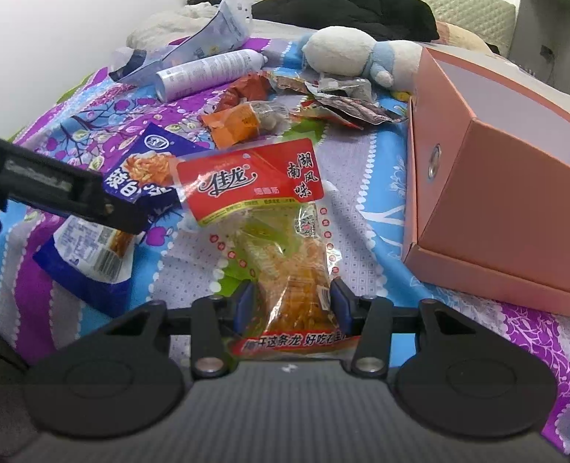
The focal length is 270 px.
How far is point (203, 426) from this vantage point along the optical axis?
0.04 m

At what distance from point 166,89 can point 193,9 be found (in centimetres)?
68.7

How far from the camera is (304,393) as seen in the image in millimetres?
48

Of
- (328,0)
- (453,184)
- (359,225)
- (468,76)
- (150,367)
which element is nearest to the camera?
(150,367)

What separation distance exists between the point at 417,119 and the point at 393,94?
18.6cm

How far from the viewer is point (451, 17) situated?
109.8cm

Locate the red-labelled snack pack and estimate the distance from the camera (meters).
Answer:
(275,228), 0.148 meters

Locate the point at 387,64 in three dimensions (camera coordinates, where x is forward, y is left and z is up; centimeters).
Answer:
(36.0, -16.6, 26.9)

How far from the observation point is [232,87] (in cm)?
32.6

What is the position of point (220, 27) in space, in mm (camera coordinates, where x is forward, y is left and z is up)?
(373, 117, 358)

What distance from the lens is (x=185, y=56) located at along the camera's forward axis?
0.38 meters

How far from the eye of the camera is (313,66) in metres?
0.43

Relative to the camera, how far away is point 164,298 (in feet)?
0.53

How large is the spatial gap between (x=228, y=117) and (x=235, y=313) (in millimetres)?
268

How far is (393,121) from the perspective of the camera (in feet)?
0.99

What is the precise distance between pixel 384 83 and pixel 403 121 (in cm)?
12.0

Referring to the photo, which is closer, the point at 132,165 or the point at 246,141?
the point at 132,165

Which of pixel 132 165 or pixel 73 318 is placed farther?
pixel 132 165

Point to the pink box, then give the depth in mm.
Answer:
[488, 184], 110 mm
